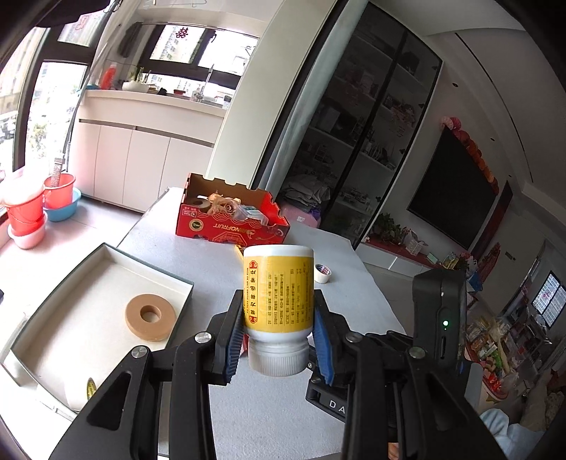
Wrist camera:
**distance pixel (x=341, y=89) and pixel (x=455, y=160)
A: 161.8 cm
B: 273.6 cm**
A

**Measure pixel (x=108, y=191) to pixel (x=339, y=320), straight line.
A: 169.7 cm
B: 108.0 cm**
A

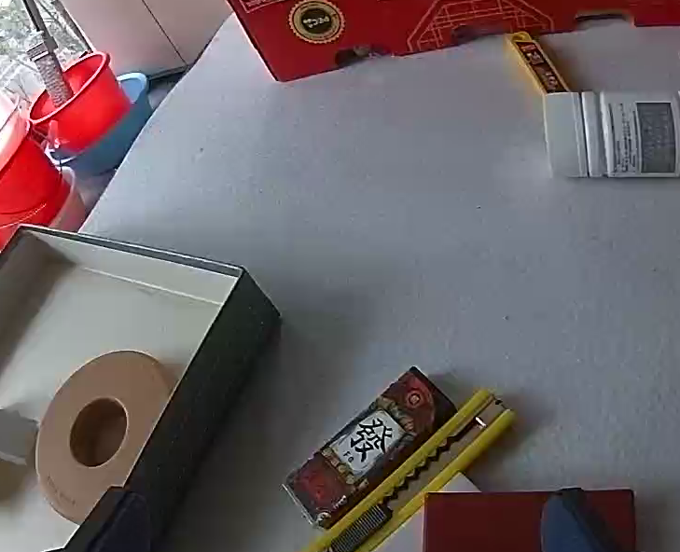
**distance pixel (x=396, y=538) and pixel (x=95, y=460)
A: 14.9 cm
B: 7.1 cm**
A

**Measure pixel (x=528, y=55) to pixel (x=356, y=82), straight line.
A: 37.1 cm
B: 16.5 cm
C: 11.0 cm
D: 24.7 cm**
C

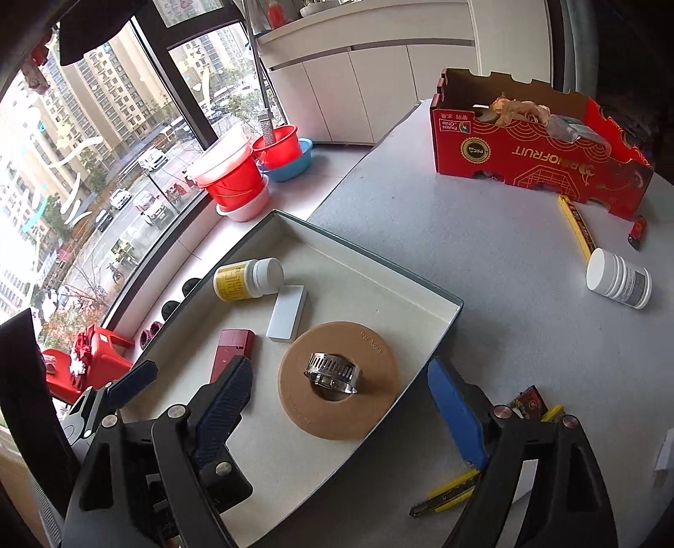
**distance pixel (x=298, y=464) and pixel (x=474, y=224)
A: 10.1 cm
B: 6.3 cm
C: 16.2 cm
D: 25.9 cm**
D

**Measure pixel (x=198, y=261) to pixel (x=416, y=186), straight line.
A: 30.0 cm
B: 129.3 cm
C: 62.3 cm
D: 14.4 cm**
B

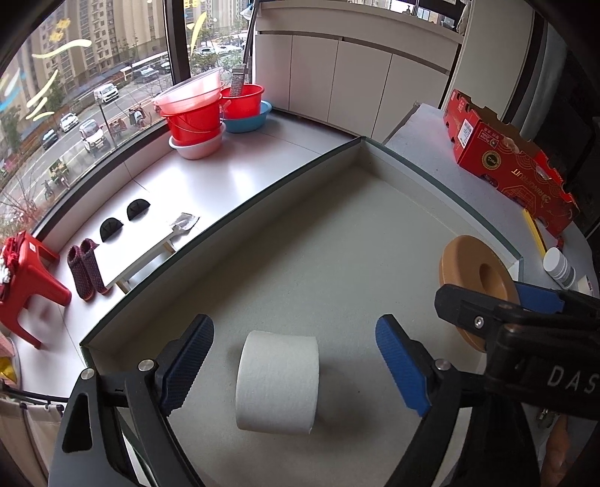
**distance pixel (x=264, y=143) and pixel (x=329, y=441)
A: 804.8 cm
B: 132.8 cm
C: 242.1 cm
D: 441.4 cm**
B

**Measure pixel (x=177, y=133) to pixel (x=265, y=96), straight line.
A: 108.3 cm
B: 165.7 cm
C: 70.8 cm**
C

